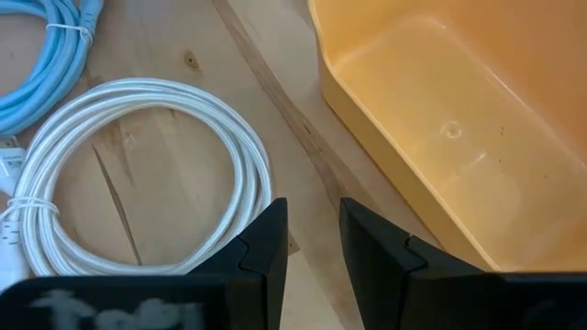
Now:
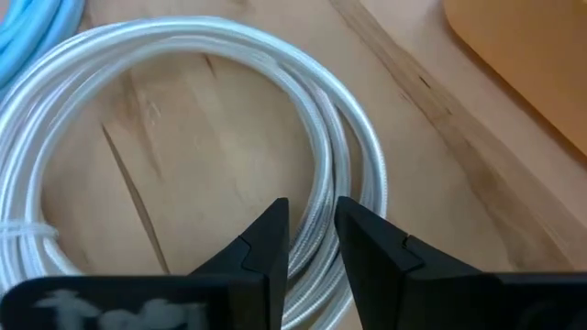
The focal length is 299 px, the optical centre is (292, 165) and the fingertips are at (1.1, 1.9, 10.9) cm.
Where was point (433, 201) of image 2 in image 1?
[307, 204]
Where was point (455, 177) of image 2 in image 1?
[319, 190]
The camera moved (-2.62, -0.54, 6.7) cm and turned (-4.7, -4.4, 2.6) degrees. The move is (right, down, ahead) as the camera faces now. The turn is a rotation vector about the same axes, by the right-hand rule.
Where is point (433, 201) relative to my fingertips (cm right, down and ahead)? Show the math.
Same point in image 1: (307, 204)
Lens distortion: small
Without the rotation = (307, 204) rotated by (4.7, 4.4, -2.6) degrees = (331, 178)
Parallax in x = 331 - 433 = -102 px
Pixels from centre = 331 - 292 = 39 px
Depth = (focal length * move right - pixels from centre * move ahead) / parallax = (299 * (-2.62) - 39 * 6.7) / (-102) = (-783.38 - 261.3) / (-102) = -1044.68 / (-102) = 10.2 cm
Right of the camera = (x - centre x) * depth / focal length = (433 - 292) * 10.2 / 299 = 4.8 cm
Down from the camera = (y - centre y) * depth / focal length = (201 - 165) * 10.2 / 299 = 1.2 cm
From the fingertips = (right, down, depth) - fingertips = (4.8, 1.2, 10.2) - (1.1, 1.9, 10.9) = (3.7, -0.7, -0.7) cm
Is that point where the fingertips would close? maybe
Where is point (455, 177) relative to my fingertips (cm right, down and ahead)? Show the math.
Same point in image 1: (319, 190)
Lens distortion: small
Without the rotation = (319, 190) rotated by (4.7, 4.4, -2.6) degrees = (343, 164)
Parallax in x = 343 - 455 = -112 px
Pixels from centre = 343 - 292 = 51 px
Depth = (focal length * move right - pixels from centre * move ahead) / parallax = (299 * (-2.62) - 51 * 6.7) / (-112) = (-783.38 - 341.7) / (-112) = -1125.08 / (-112) = 10.0 cm
Right of the camera = (x - centre x) * depth / focal length = (455 - 292) * 10.0 / 299 = 5.5 cm
Down from the camera = (y - centre y) * depth / focal length = (177 - 165) * 10.0 / 299 = 0.4 cm
From the fingertips = (right, down, depth) - fingertips = (5.5, 0.4, 10.0) - (1.1, 1.9, 10.9) = (4.4, -1.5, -0.9) cm
Is that point where the fingertips would close? maybe
